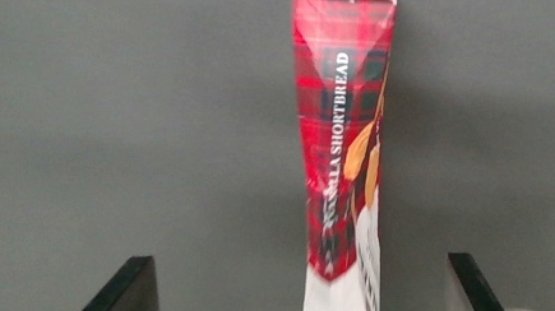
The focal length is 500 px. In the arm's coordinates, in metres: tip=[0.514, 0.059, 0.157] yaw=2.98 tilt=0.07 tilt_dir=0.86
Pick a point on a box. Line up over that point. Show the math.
Box: pixel (346, 158)
Going straight down, the gripper lands at: (308, 201)
Offset right in the image ~ 0.016 m
Offset up in the image ~ 0.019 m
Image right, in the arm's axes = (cos(yaw), sin(yaw)) = (cos(2.98), sin(2.98)) = (-0.987, 0.161)
Image up, in the arm's axes = (-sin(yaw), cos(yaw)) = (-0.161, -0.987)
Move = offset right * image right + offset up * image up = 0.016 * (-0.987, 0.161) + 0.019 * (-0.161, -0.987) = (-0.019, -0.016) m
Target = tip + move = (0.514, 0.059) + (-0.019, -0.016) = (0.495, 0.043) m
Distance to move = sqrt((-0.019)**2 + (-0.016)**2) = 0.025 m
Lined up already (within 0.02 m)? 0.025 >= 0.02, so no
